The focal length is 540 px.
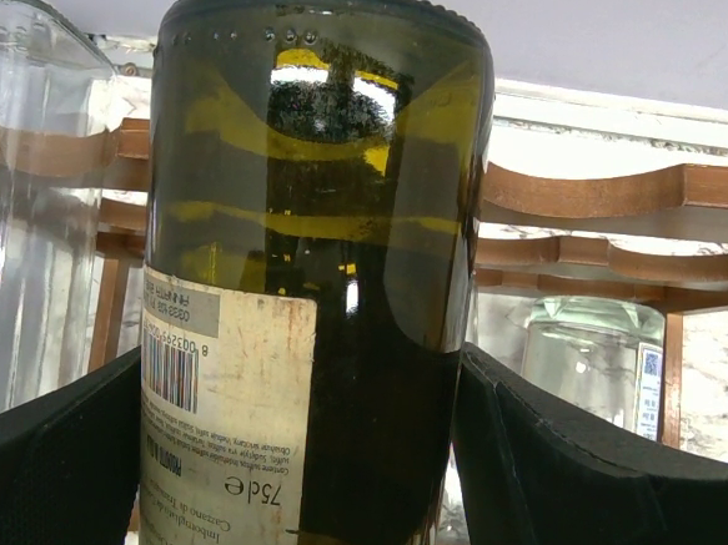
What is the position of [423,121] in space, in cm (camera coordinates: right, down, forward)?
(1.0, -2.6, 9.4)

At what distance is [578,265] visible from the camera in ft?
0.970

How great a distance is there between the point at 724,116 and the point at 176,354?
0.524m

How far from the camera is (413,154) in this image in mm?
94

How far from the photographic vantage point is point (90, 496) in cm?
9.2

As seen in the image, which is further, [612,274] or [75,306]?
[612,274]

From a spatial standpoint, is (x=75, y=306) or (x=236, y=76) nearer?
(x=236, y=76)

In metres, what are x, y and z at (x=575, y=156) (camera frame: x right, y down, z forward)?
(0.175, -0.097, 0.465)

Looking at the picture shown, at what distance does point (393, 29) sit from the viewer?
8.9 centimetres

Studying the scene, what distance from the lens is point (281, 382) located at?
0.092 metres

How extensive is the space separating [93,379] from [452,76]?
0.090 m

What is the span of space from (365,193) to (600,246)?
23.9cm

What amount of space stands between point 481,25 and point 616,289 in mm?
215

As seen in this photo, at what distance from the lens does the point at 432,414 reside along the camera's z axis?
10.7cm

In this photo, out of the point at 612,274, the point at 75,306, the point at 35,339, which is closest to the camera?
the point at 35,339

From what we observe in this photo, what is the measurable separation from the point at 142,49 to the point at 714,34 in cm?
45.4

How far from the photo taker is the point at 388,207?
93 mm

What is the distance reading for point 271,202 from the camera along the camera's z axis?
8.9 cm

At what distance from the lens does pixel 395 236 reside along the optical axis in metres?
0.094

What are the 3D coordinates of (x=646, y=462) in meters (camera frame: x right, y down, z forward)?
(0.036, 0.025, 0.071)

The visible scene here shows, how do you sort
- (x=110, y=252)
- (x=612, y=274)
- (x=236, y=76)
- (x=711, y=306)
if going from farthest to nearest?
(x=110, y=252) → (x=711, y=306) → (x=612, y=274) → (x=236, y=76)

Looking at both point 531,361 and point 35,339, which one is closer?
point 35,339

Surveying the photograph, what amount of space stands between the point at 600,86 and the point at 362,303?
44.8 centimetres
